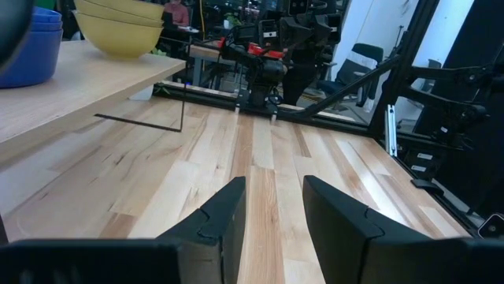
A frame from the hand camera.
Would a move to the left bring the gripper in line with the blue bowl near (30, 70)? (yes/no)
yes
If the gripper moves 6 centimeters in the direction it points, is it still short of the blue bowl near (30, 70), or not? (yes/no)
yes
